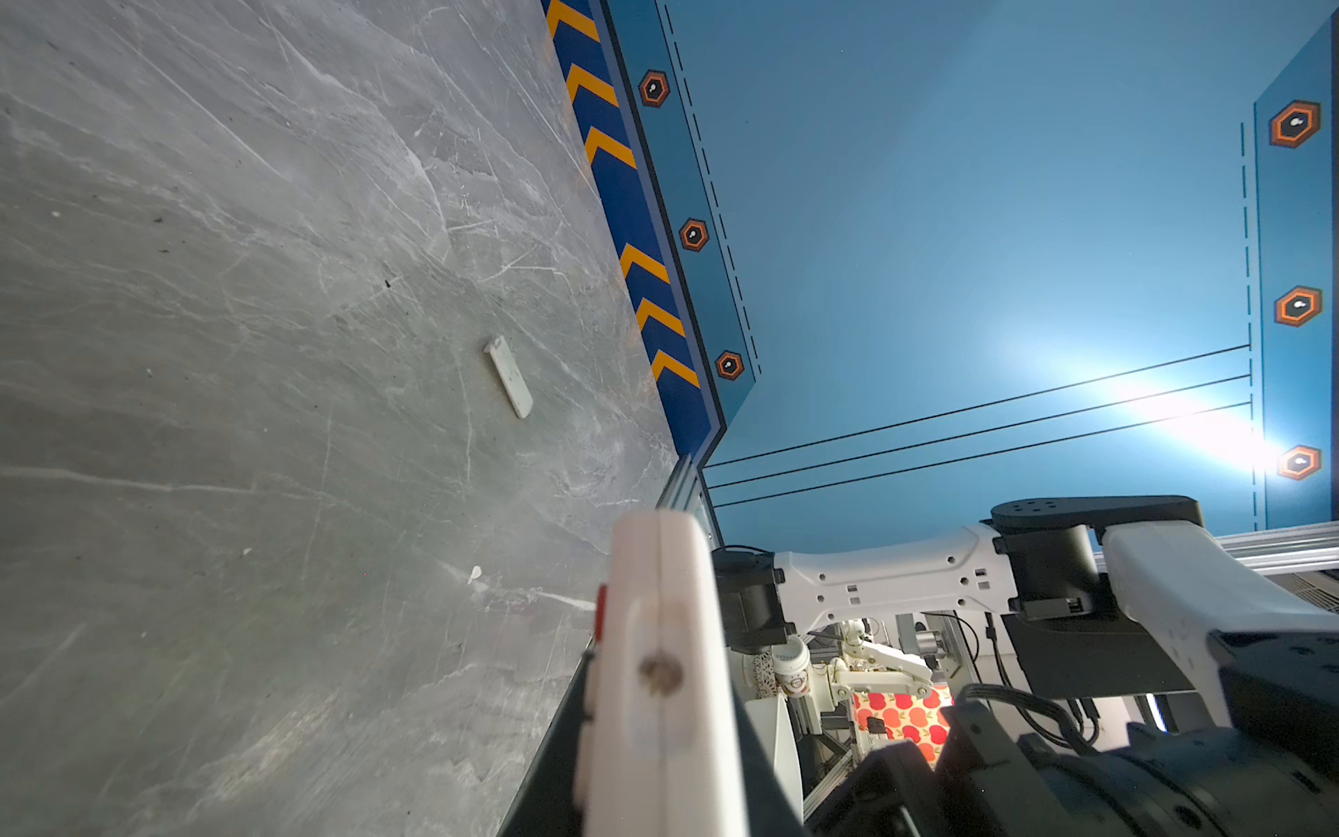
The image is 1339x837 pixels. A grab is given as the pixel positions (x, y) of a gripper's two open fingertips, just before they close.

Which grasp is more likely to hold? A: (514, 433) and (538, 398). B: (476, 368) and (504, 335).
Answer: B

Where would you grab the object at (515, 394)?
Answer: [[471, 379], [510, 332]]

